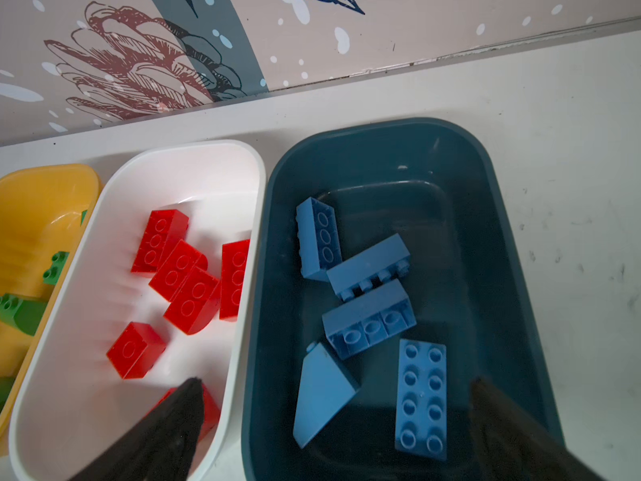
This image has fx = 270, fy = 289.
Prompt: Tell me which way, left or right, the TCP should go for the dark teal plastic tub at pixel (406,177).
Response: right

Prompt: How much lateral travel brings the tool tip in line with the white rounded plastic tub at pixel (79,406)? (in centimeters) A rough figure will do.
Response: 20 centimeters to the left

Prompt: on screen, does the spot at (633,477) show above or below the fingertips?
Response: below

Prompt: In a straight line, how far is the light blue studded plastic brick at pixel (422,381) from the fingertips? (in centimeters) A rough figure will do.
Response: 12 centimeters

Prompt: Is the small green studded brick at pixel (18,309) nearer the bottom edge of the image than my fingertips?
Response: no

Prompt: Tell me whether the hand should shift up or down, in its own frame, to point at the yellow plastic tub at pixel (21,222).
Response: down

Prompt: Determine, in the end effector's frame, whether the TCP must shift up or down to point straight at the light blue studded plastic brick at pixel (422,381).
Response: down

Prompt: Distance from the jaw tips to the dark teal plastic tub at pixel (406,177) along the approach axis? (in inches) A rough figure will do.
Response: 7 inches

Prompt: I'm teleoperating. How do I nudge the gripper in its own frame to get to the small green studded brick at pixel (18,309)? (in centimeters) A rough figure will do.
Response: 31 centimeters to the left, then 9 centimeters down, then 14 centimeters forward

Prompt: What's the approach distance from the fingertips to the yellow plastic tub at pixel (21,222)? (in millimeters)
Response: 224 millimeters

